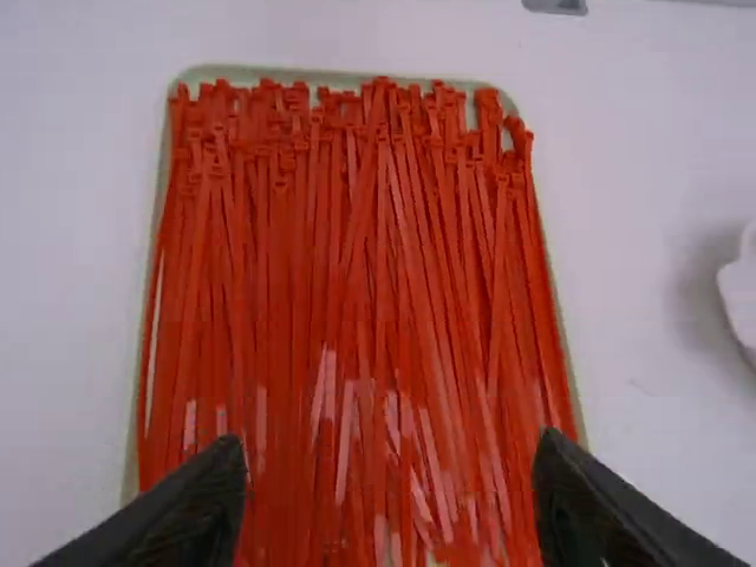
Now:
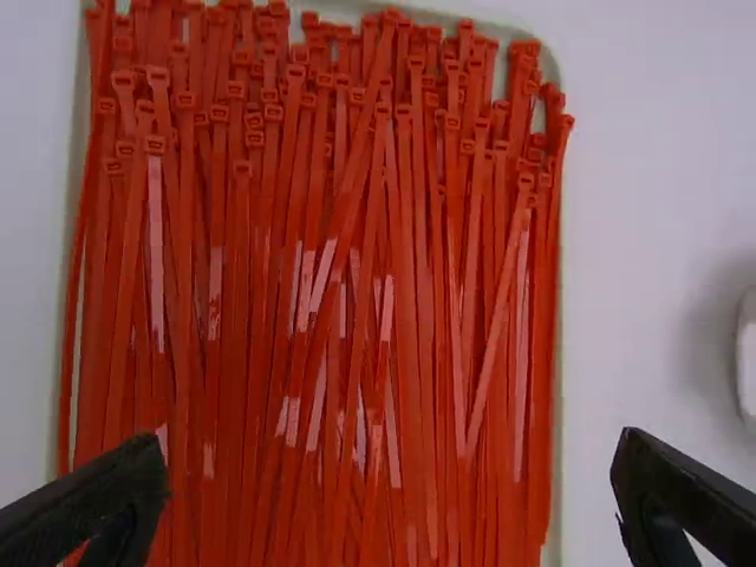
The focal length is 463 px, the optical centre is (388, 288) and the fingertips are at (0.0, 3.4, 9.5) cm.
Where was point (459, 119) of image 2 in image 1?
[442, 140]
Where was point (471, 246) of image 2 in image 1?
[465, 228]
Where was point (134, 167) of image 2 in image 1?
[201, 187]
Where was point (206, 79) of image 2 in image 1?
[251, 134]
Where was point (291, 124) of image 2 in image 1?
[314, 153]
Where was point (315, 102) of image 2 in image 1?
[331, 137]
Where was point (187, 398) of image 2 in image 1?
[241, 354]
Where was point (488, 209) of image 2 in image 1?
[475, 203]
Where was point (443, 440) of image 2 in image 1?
[465, 387]
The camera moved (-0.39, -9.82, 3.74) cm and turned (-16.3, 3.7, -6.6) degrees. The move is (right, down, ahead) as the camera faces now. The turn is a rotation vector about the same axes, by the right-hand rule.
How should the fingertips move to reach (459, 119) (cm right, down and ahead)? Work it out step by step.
In image 1: (442, 140)
Lens distortion: small
With the camera's turn undone = (442, 140) rotated by (16.3, -3.7, 6.6) degrees = (445, -16)
Shift in y = -16 − 119 = -135 px
Pixels from centre = -16 − 288 = -304 px
Depth = (focal length × move down − pixels from centre × move ahead) / shift = (463 × (-9.82) − (-304) × 3.74) / (-135) = (-4546.66 − (-1136.96)) / (-135) = -3409.7 / (-135) = 25.3 cm
Right of the camera = (x − centre x) × depth / focal length = (459 − 388) × 25.3 / 463 = 3.9 cm
Down from the camera = (y − centre y) × depth / focal length = (119 − 288) × 25.3 / 463 = -9.2 cm
From the fingertips = (right, down, depth) − fingertips = (3.9, -9.2, 25.3) − (0.0, 3.4, 9.5) = (3.9, -12.6, 15.8) cm
Between the fingers? no
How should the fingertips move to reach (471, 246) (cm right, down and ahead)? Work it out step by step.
In image 1: (465, 228)
Lens distortion: small
With the camera's turn undone = (465, 228) rotated by (16.3, -3.7, 6.6) degrees = (454, 95)
Shift in y = 95 − 246 = -151 px
Pixels from centre = 95 − 288 = -193 px
Depth = (focal length × move down − pixels from centre × move ahead) / shift = (463 × (-9.82) − (-193) × 3.74) / (-151) = (-4546.66 − (-721.82)) / (-151) = -3824.84 / (-151) = 25.3 cm
Right of the camera = (x − centre x) × depth / focal length = (471 − 388) × 25.3 / 463 = 4.5 cm
Down from the camera = (y − centre y) × depth / focal length = (246 − 288) × 25.3 / 463 = -2.3 cm
From the fingertips = (right, down, depth) − fingertips = (4.5, -2.3, 25.3) − (0.0, 3.4, 9.5) = (4.5, -5.7, 15.8) cm
Between the fingers? no
